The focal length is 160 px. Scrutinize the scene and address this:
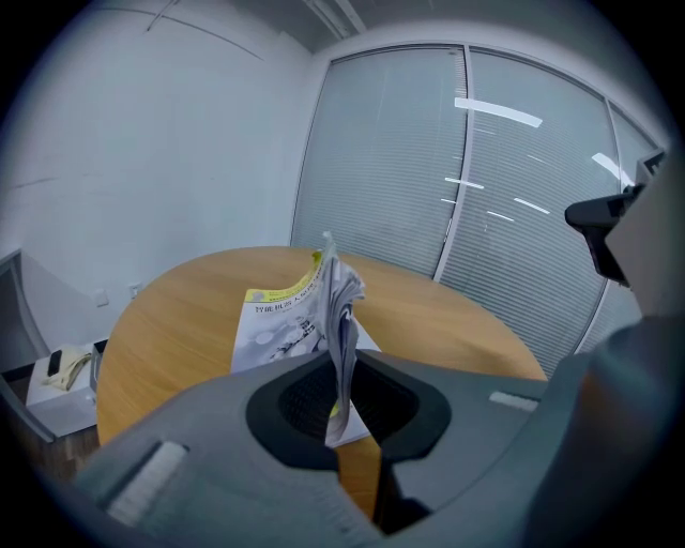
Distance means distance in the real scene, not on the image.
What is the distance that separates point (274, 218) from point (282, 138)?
711mm

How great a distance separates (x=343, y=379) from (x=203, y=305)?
0.260 metres

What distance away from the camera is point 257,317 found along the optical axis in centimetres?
21.0

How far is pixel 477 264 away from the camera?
68.2 centimetres

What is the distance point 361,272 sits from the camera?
1.951 ft

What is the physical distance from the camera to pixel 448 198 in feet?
2.319

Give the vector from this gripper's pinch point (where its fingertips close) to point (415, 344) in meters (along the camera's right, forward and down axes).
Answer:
(0.122, 0.140, 0.071)

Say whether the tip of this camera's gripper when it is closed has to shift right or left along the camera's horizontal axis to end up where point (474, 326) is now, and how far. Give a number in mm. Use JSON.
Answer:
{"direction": "right", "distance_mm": 341}

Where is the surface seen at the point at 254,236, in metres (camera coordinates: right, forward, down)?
(-0.723, 1.246, -0.306)

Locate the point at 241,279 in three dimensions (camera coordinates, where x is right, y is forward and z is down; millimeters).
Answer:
(-226, 336, 17)

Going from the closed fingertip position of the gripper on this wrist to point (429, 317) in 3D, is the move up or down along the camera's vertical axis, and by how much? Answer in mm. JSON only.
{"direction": "down", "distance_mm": 56}

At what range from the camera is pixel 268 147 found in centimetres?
104.1

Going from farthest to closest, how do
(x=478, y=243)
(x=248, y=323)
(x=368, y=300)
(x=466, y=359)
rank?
(x=478, y=243), (x=368, y=300), (x=466, y=359), (x=248, y=323)

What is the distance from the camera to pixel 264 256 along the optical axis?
0.540m

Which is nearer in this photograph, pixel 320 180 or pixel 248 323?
pixel 248 323

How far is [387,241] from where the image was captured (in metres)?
0.913

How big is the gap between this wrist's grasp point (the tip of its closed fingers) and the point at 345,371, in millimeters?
20

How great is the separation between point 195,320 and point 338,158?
3.860ft

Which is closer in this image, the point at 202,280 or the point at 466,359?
the point at 466,359

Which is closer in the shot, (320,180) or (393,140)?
(393,140)

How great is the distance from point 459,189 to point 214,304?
3.409 ft

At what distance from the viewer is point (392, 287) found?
0.509 metres

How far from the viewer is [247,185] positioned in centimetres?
104.9

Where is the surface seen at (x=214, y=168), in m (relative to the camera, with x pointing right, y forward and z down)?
(-0.846, 0.808, -0.700)

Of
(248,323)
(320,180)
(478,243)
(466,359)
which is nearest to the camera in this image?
(248,323)

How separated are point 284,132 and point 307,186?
598 mm

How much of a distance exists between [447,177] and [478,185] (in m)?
0.168
